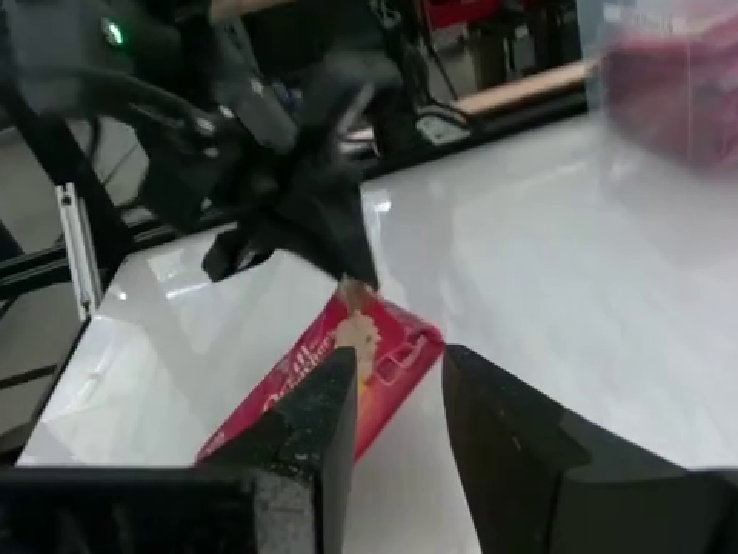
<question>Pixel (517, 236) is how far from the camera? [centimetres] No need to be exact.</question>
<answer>41 centimetres</answer>
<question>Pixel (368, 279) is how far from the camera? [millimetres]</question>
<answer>281 millimetres</answer>
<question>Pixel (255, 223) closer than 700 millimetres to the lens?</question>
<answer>Yep</answer>
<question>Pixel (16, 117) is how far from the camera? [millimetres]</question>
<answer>472 millimetres</answer>
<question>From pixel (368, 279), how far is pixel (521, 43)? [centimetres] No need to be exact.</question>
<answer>274 centimetres</answer>
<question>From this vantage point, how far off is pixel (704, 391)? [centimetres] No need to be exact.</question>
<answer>26 centimetres</answer>
